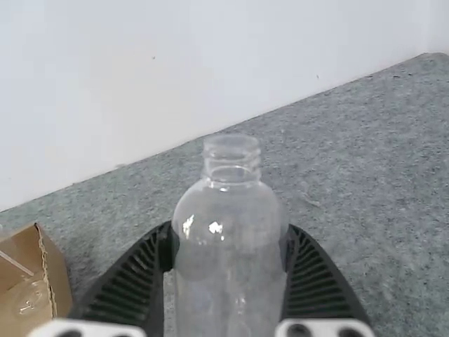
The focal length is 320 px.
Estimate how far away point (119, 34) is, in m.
0.395
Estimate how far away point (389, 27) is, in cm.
50.5
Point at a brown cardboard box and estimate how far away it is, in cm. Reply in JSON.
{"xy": [30, 246], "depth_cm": 31.7}
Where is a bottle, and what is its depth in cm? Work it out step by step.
Location: (229, 226)
Endpoints: (173, 235), (285, 235)
Span in pixels = 285 - 173 = 112 px
True span ≈ 4.3 cm
Depth = focal length × true span / span in pixels = 320 × 4.3 / 112 = 12.3 cm
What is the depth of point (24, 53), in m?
0.374
